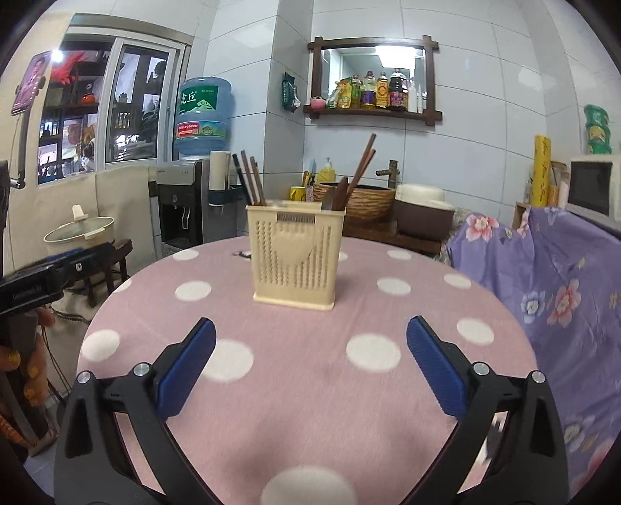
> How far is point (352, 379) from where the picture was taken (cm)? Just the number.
23.4
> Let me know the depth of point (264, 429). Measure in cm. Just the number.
16.9
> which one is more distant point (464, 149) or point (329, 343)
point (464, 149)
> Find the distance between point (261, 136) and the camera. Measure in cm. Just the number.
99.9
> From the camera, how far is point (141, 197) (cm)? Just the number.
93.5
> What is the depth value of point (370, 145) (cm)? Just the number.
28.8
